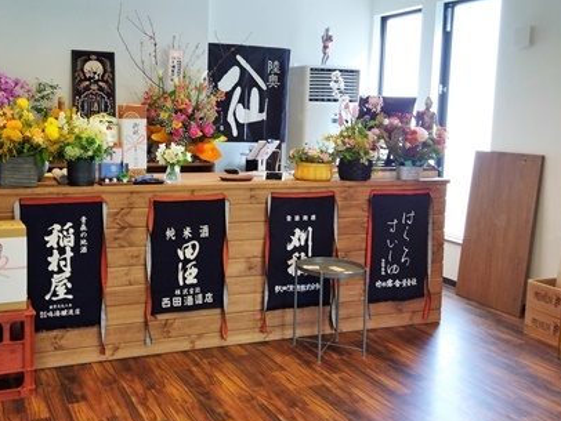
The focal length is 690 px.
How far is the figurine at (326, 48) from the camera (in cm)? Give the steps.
Edges: (327, 27), (326, 63)
True size ≈ 36.5 cm
Apparent size = √((327 − 326)² + (63 − 27)²) = 36 px
Distance from the camera = focal length × true size ÷ apparent size = 690 × 36.5 ÷ 36 = 699.6 cm
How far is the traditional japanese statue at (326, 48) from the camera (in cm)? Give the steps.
Edges: (327, 27), (326, 64)
True size ≈ 36.6 cm
Apparent size = √((327 − 326)² + (64 − 27)²) = 37 px
Distance from the camera = focal length × true size ÷ apparent size = 690 × 36.6 ÷ 37 = 682.5 cm
